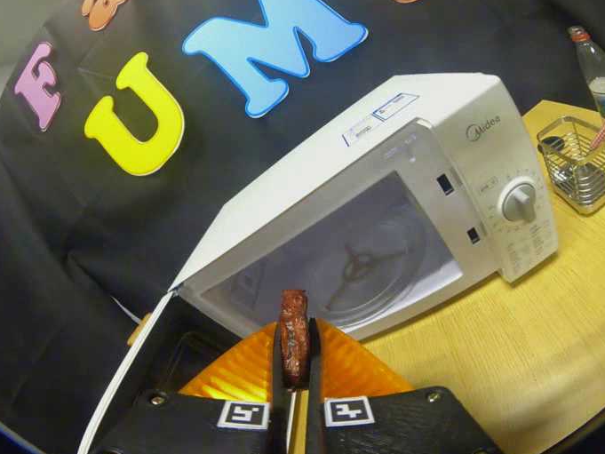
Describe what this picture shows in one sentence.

A gripper with orange ribbed fingers holds a reddish-brown piece in front of an open white microwave on a wooden table, with colourful letters on a black backdrop behind.

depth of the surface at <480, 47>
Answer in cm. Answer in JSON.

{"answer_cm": 44.6}

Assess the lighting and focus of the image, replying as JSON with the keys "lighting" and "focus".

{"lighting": "bright on the table and appliance, dark in the backdrop", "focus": "mostly clear, slightly soft"}

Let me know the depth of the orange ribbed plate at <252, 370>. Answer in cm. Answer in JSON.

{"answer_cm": 9.3}

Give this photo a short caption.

Gripper at an open microwave

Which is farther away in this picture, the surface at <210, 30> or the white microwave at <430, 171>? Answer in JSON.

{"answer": "surface at <210, 30>"}

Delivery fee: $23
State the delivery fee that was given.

$23

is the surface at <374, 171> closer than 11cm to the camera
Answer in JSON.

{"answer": false}

